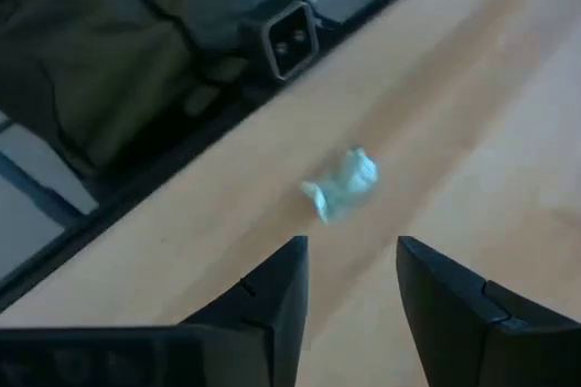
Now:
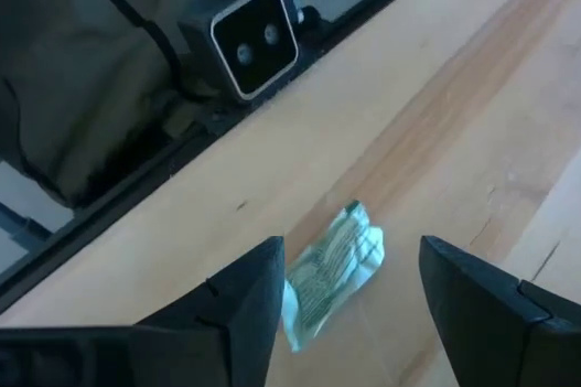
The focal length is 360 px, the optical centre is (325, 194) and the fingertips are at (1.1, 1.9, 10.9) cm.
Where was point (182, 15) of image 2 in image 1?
[241, 22]
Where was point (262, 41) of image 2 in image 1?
[293, 39]
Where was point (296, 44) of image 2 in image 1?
[314, 42]
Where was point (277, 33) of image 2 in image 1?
[305, 34]
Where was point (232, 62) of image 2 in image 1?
[275, 54]
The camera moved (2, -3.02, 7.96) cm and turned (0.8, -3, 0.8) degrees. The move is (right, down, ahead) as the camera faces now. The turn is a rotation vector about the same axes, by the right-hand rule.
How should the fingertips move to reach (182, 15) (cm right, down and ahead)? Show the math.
Match in image 1: (241, 22)
Lens distortion: small
Without the rotation = (241, 22) rotated by (-0.8, 3, -0.8) degrees = (259, 31)
Shift in x = 259 - 182 = 77 px
Pixels from centre = 259 - 325 = -66 px
Depth = (focal length * move right - pixels from centre * move ahead) / shift = (360 * 2 - (-66) * 7.96) / 77 = (720 - (-525.36)) / 77 = 1245.36 / 77 = 16.2 cm
Right of the camera = (x - centre x) * depth / focal length = (182 - 325) * 16.2 / 360 = -6.4 cm
Down from the camera = (y - centre y) * depth / focal length = (15 - 194) * 16.2 / 360 = -8.1 cm
From the fingertips = (right, down, depth) - fingertips = (-6.4, -8.1, 16.2) - (1.1, 1.9, 10.9) = (-7.5, -10.0, 5.3) cm
Would closing now pinch that exact spot? no
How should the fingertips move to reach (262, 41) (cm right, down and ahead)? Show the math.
Match in image 1: (293, 39)
Lens distortion: small
Without the rotation = (293, 39) rotated by (-0.8, 3, -0.8) degrees = (310, 46)
Shift in x = 310 - 262 = 48 px
Pixels from centre = 310 - 325 = -15 px
Depth = (focal length * move right - pixels from centre * move ahead) / shift = (360 * 2 - (-15) * 7.96) / 48 = (720 - (-119.4)) / 48 = 839.4 / 48 = 17.5 cm
Right of the camera = (x - centre x) * depth / focal length = (262 - 325) * 17.5 / 360 = -3.1 cm
Down from the camera = (y - centre y) * depth / focal length = (41 - 194) * 17.5 / 360 = -7.4 cm
From the fingertips = (right, down, depth) - fingertips = (-3.1, -7.4, 17.5) - (1.1, 1.9, 10.9) = (-4.2, -9.3, 6.6) cm
Would closing now pinch that exact spot? no
